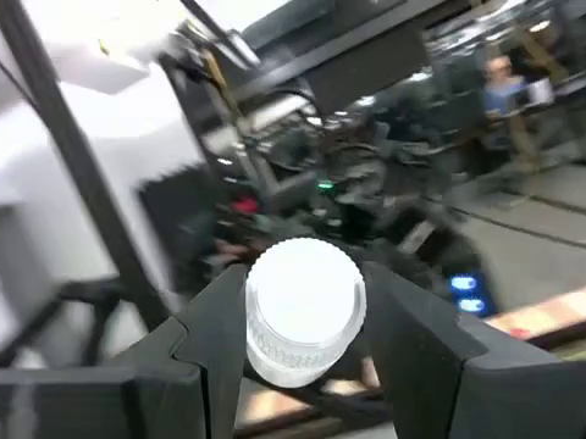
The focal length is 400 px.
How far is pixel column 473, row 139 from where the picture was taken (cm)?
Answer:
approximately 433.1 centimeters
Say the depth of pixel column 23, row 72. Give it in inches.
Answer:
approximately 21.1 inches
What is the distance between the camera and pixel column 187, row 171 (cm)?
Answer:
approximately 417.8 centimeters
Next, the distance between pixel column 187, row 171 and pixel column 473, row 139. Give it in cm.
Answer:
approximately 306.8 centimeters
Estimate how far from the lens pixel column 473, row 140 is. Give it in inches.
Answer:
approximately 170.8 inches
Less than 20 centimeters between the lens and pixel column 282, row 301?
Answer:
yes
